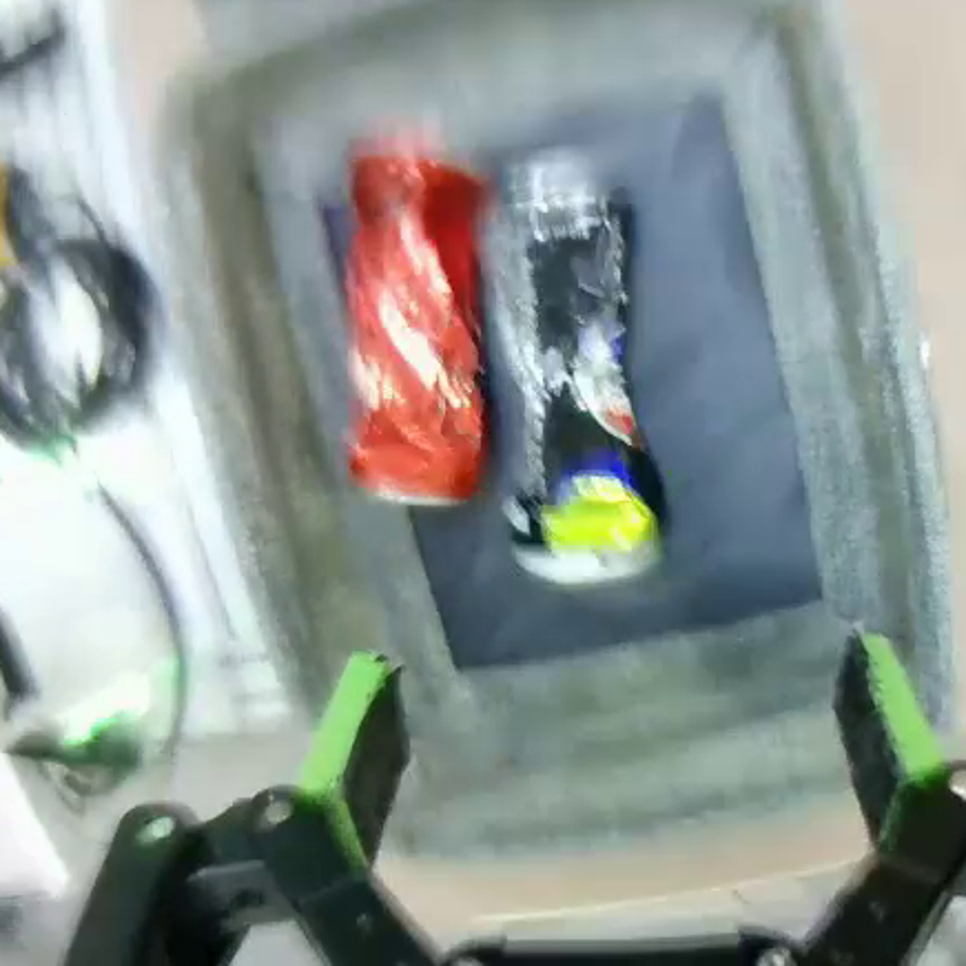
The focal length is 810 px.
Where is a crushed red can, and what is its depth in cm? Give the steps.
Pixel: (410, 266)
Edge pixels: (415, 151), (415, 501)
Size in the image = 501 - 151 = 350 px
Real size ≈ 12.2 cm
Distance from the camera = focal length · real size / size in the image = 810 · 12.2 / 350 = 28.2 cm
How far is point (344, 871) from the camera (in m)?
0.083
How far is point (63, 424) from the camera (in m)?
0.462
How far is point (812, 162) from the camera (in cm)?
27.0
